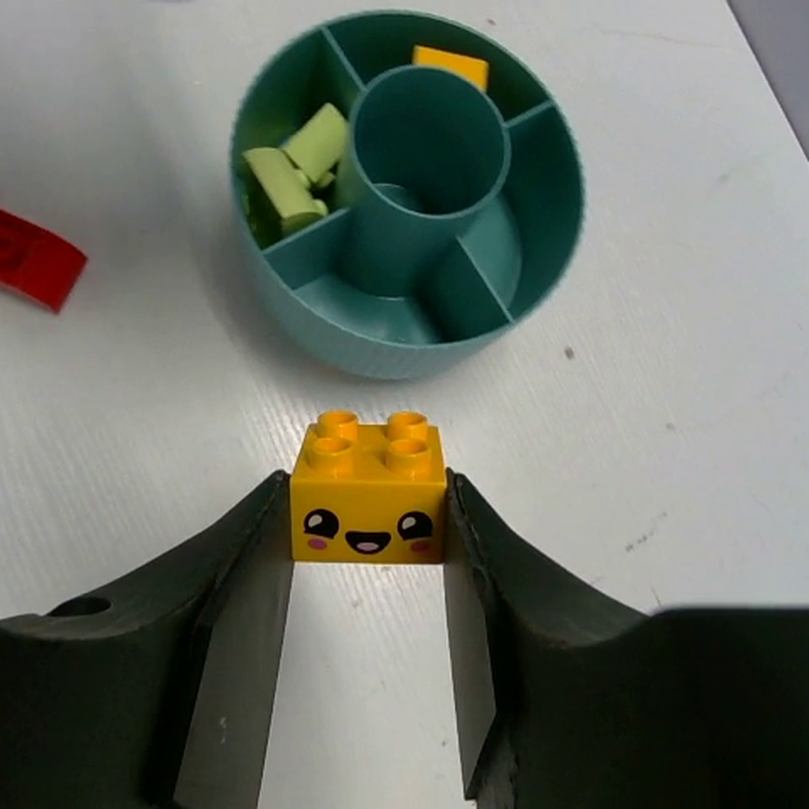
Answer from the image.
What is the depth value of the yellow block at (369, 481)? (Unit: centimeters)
About 13.1 centimeters

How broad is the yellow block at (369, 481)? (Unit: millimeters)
About 31 millimeters

